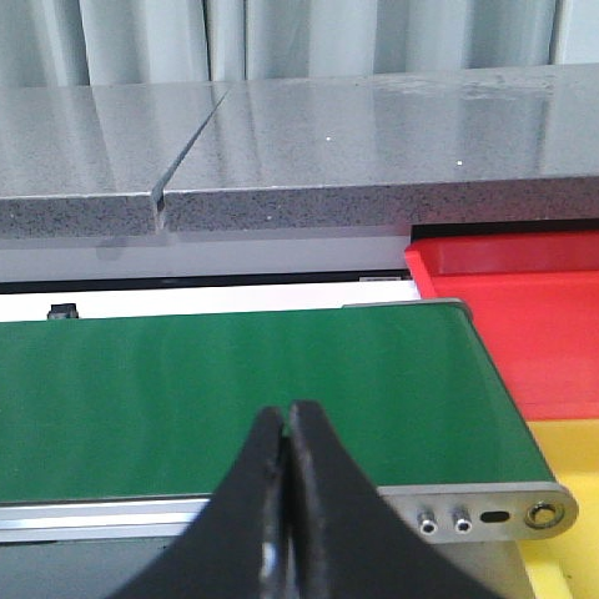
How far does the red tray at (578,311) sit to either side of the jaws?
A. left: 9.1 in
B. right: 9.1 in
B. right: 9.1 in
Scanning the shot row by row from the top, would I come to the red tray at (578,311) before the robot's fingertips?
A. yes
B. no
A. yes
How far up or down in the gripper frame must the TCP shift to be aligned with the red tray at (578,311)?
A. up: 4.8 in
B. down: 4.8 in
B. down: 4.8 in
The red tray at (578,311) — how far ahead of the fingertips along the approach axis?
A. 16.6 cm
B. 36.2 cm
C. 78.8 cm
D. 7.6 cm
B. 36.2 cm
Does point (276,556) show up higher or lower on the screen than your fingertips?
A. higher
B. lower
B. lower
